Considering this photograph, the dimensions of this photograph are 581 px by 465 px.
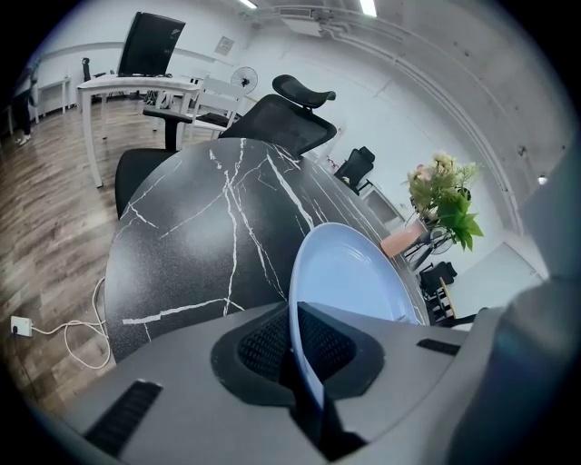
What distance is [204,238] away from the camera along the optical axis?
0.360 ft

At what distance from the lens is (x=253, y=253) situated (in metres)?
0.129

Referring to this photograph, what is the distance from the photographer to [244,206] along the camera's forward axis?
16.0cm

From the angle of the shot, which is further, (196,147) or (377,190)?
(377,190)

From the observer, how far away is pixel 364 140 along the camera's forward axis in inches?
81.43

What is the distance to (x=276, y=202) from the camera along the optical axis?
202mm

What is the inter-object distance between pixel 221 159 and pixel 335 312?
0.255 meters

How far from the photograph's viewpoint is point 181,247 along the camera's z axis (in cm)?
9.3

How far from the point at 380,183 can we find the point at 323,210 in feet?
8.800

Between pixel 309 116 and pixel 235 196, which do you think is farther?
pixel 309 116

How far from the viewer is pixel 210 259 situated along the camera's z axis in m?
0.102

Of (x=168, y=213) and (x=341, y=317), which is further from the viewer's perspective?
(x=168, y=213)

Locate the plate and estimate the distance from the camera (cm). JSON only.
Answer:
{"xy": [349, 272], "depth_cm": 17.8}

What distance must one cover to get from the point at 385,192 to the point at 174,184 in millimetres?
2938

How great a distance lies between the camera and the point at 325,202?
0.312 meters

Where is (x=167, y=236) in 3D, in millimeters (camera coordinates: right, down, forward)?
(-100, 2, 91)

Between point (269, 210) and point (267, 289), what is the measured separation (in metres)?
0.106

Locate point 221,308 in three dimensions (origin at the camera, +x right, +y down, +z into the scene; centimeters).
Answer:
(-4.9, 5.3, 8.5)
